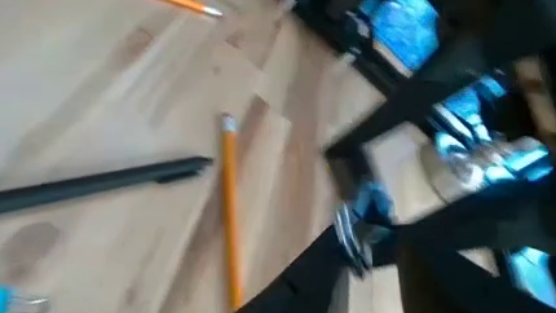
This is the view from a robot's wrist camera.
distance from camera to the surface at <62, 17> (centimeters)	30
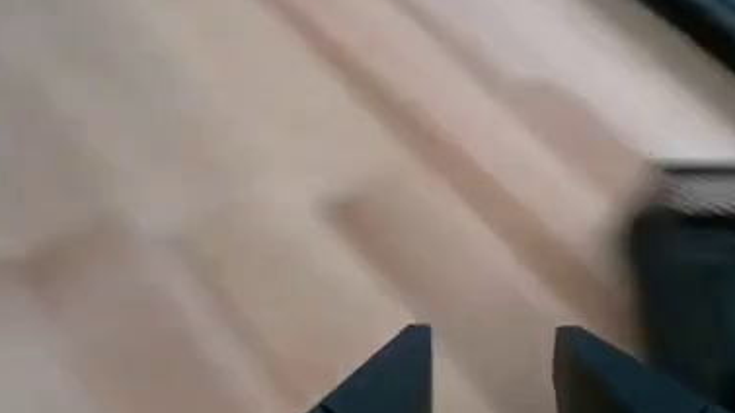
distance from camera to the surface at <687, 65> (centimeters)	27
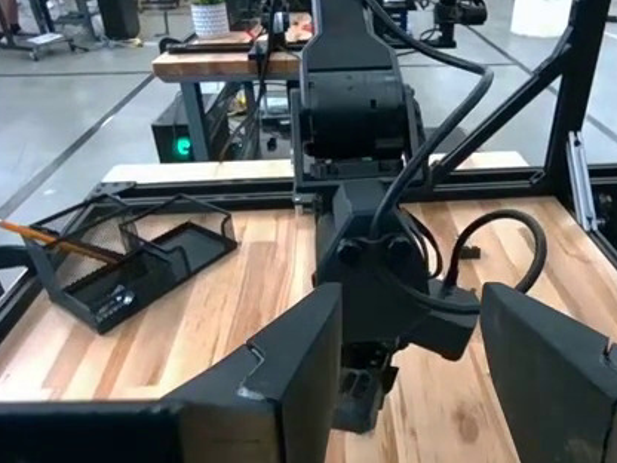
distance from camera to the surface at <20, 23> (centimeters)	554
